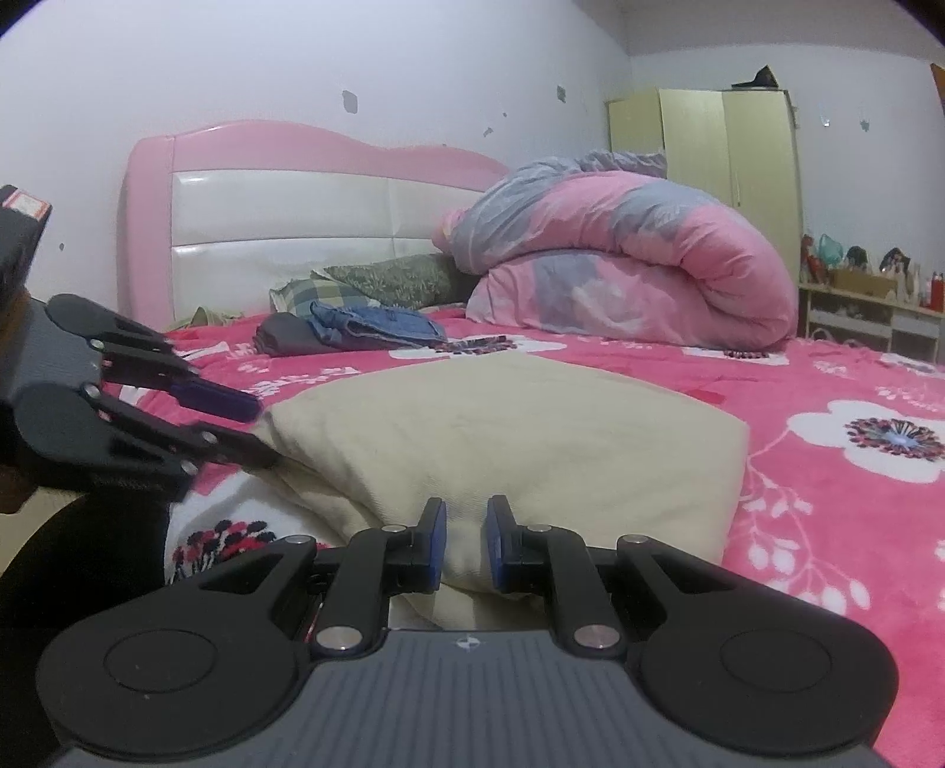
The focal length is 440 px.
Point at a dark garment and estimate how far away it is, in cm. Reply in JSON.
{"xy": [349, 329], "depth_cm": 61.6}
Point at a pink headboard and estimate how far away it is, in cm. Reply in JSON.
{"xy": [254, 145], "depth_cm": 91.0}
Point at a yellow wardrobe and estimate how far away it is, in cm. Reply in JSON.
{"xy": [726, 142], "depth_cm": 161.2}
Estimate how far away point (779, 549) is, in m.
0.158
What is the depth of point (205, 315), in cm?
75.3
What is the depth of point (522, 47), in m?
1.521
